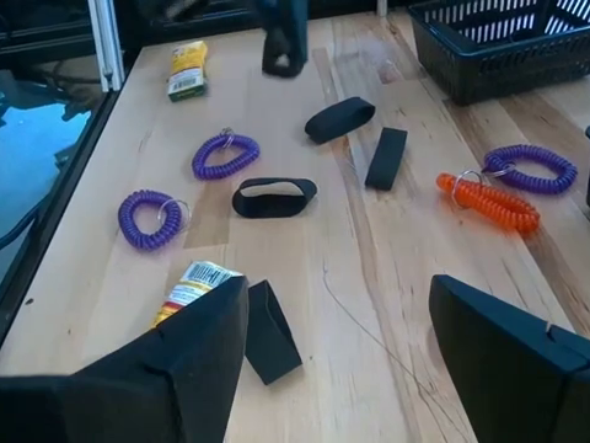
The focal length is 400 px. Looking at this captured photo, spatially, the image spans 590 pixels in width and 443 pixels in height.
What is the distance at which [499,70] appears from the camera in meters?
0.304

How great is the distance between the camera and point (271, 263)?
0.250 metres

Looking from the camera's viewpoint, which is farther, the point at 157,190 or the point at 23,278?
the point at 157,190

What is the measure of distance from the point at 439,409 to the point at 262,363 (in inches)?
3.32

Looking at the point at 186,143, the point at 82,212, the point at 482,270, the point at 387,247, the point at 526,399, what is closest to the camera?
the point at 526,399

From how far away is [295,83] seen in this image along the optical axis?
0.397 meters

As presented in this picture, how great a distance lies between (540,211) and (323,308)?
15.2cm

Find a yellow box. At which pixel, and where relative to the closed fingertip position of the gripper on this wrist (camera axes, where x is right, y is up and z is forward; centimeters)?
(193, 286), offset (-7.1, -1.8, 11.8)

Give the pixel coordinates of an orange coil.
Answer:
(488, 203)

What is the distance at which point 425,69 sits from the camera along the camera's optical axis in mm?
380

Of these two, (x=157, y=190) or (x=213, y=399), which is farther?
(x=157, y=190)

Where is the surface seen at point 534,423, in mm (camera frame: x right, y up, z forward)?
(40, -34, 65)

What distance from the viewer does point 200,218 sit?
286 mm

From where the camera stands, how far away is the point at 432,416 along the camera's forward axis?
0.584ft

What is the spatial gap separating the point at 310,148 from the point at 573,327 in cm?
21.3

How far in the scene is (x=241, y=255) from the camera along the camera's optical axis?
0.258m

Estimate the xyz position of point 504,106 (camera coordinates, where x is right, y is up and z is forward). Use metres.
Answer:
(0.175, 0.096, 0.325)

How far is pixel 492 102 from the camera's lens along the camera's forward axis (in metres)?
0.331

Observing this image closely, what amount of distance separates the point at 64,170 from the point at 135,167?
0.067 metres
